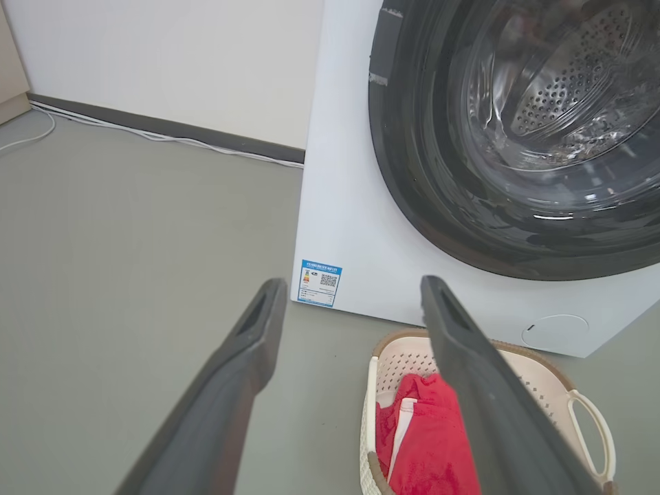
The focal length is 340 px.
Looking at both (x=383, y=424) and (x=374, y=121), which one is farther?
(x=383, y=424)

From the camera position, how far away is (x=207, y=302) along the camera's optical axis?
621 mm

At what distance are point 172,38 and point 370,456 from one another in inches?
41.50

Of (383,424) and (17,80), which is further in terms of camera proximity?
(17,80)

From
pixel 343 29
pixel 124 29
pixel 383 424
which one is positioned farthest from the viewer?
pixel 124 29

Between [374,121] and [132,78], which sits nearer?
[374,121]

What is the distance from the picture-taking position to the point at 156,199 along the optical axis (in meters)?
0.82

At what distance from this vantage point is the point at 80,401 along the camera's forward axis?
474 millimetres

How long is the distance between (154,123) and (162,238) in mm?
533

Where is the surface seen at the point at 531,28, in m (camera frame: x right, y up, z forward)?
(0.209, 0.229, 0.319)

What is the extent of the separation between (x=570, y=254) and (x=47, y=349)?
2.492 ft

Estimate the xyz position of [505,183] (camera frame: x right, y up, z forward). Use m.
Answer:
(0.223, 0.082, 0.408)

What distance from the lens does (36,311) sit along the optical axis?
0.57 m

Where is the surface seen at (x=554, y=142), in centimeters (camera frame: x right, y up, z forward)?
(27.9, 13.1, 38.9)

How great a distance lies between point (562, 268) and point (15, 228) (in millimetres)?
980

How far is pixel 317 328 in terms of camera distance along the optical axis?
60.8 centimetres

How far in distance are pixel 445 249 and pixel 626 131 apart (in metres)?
0.26

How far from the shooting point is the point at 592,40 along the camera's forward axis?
1.039ft

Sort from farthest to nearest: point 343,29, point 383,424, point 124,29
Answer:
point 124,29 → point 383,424 → point 343,29

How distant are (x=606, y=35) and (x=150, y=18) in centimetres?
101.3

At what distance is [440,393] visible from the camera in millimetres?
457

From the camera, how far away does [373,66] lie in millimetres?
322

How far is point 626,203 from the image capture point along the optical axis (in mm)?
377
